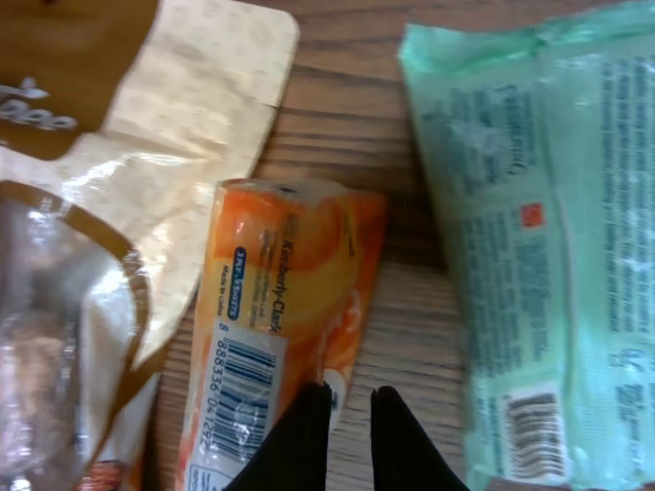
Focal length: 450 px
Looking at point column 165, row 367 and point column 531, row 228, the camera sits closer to point column 531, row 228.
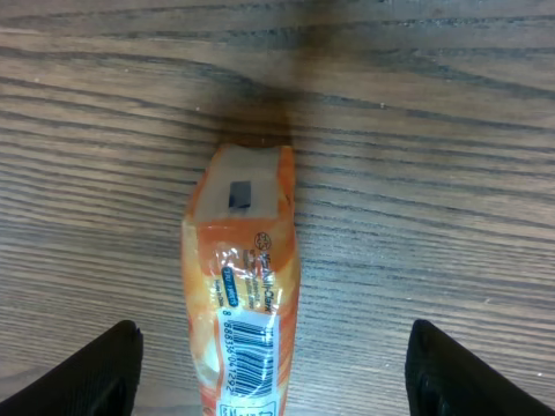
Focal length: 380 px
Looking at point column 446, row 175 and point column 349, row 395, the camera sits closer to point column 446, row 175.
